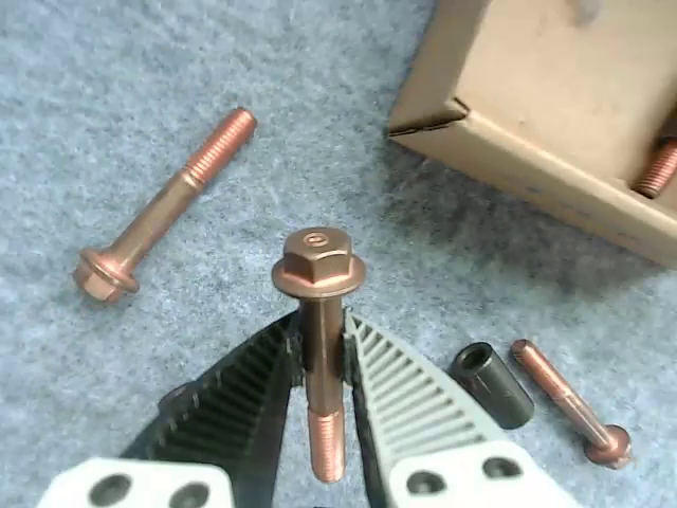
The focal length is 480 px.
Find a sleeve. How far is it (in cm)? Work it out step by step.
Position in the image: (491, 384)
Edges: (460, 351), (529, 419)
Apparent span = √((529 - 460)² + (419 - 351)²) = 97 px
True span ≈ 3.6 cm
Depth = focal length · true span / apparent span = 480 · 3.6 / 97 = 17.8 cm
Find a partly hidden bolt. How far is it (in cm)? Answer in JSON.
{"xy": [570, 407], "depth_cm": 20.2}
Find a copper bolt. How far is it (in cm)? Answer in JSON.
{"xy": [318, 266], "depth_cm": 10.1}
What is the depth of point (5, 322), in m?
0.15
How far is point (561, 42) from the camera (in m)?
0.18
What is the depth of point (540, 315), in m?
0.20
